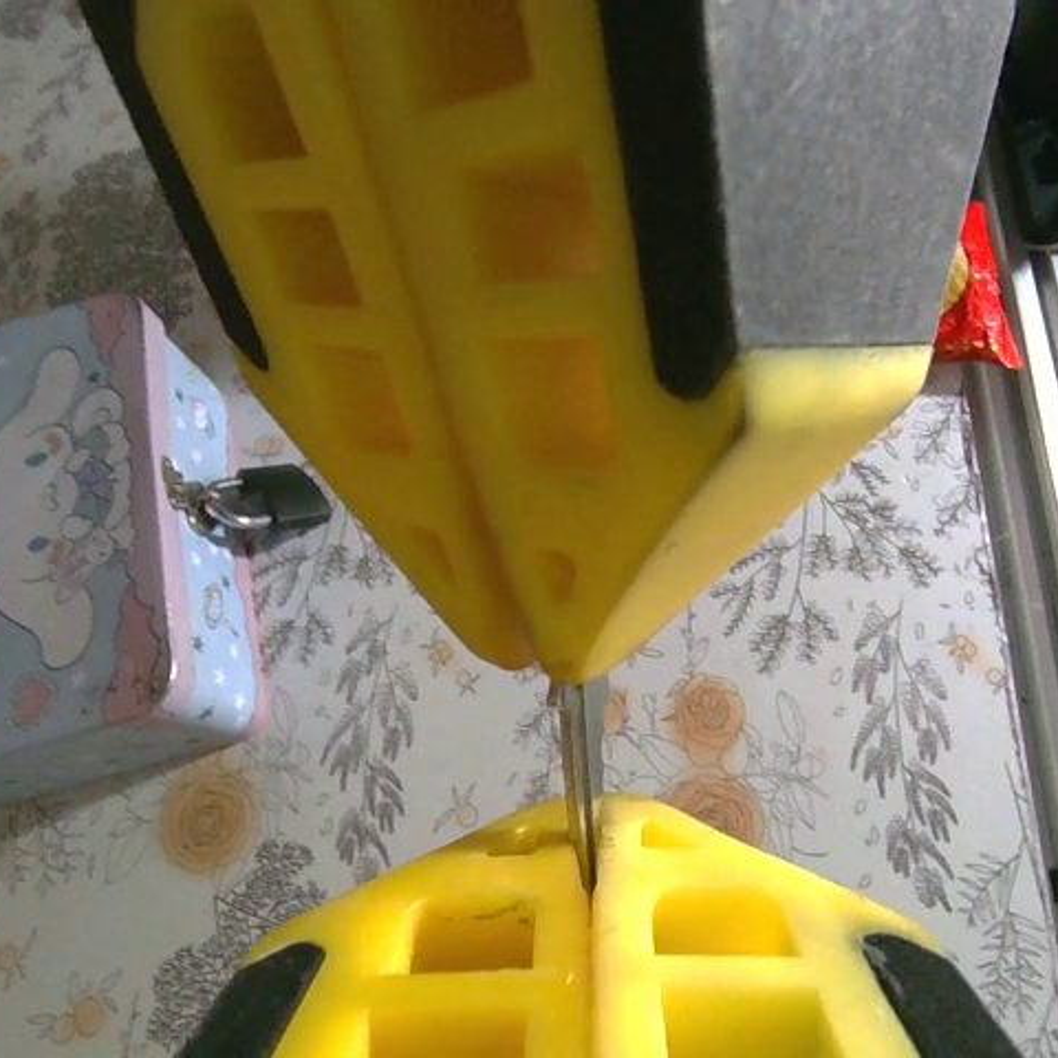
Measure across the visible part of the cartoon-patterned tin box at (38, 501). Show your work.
True span: about 18.2 cm
Edge pixels: (21, 322), (65, 785)
Span in the image = sqrt((65 - 21)^2 + (785 - 322)^2) = 465 px
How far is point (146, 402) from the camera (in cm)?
31.9
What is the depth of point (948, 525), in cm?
34.1
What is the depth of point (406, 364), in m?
0.06
